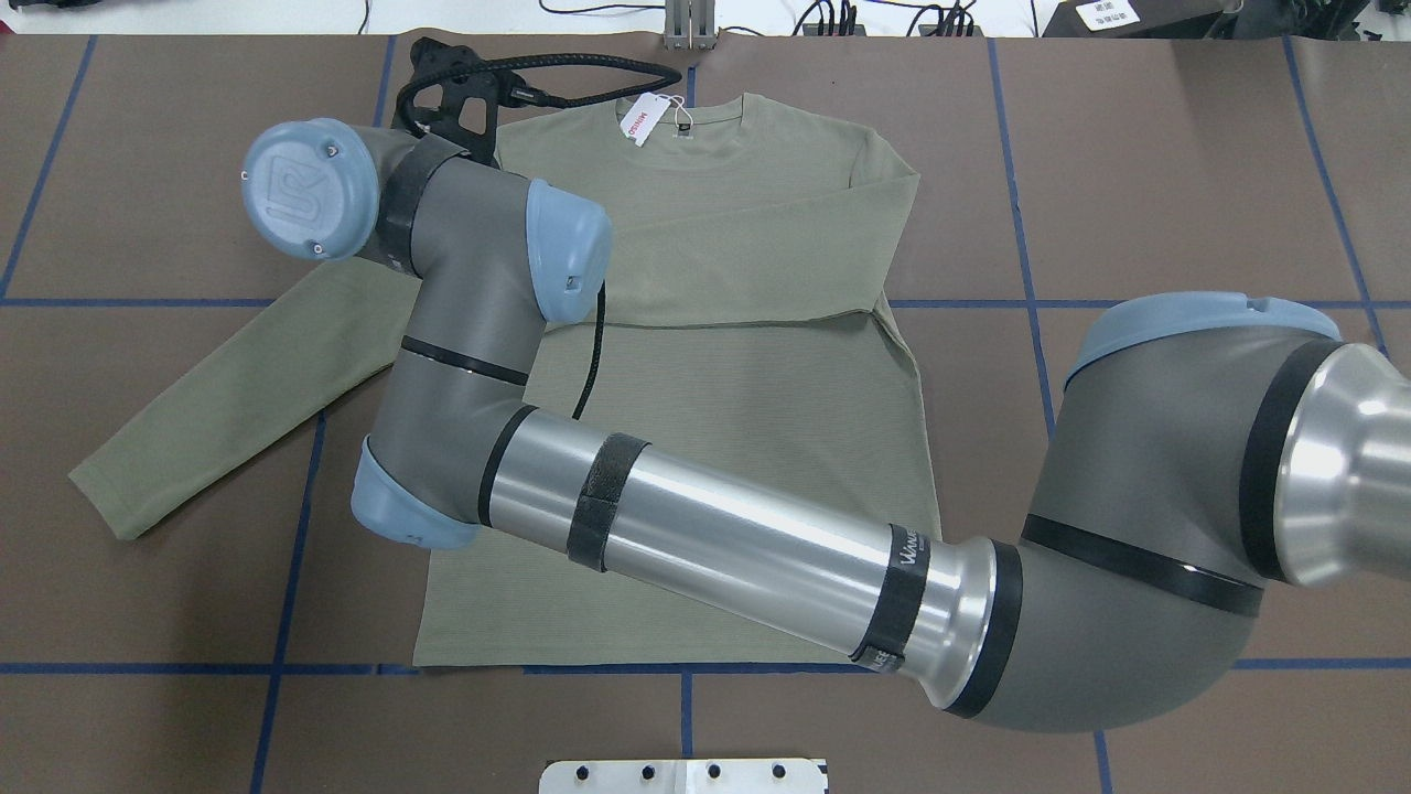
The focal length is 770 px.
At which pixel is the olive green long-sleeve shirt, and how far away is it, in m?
(752, 318), 0.888 m
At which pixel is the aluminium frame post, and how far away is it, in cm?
(690, 24), 99.0 cm
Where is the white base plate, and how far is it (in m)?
(695, 774), 0.705 m
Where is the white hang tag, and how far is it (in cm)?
(646, 113), 98.4 cm
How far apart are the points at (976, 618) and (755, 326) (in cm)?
54.4
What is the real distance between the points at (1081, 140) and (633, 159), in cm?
57.2
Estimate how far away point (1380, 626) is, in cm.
78.4
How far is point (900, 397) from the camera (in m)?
0.857
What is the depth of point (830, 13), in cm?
114.4
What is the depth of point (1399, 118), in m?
1.013
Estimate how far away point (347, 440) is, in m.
0.832
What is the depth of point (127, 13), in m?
1.176
